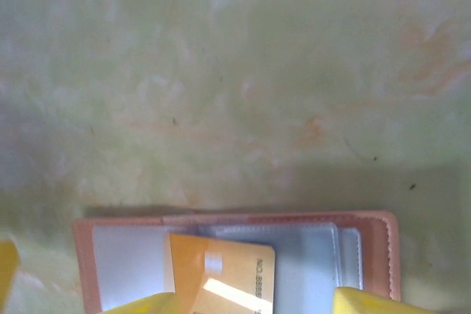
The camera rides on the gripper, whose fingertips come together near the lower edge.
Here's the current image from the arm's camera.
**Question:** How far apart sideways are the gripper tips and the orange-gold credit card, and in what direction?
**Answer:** left by 1.4 centimeters

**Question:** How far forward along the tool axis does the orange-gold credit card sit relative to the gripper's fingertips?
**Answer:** 3.9 centimeters

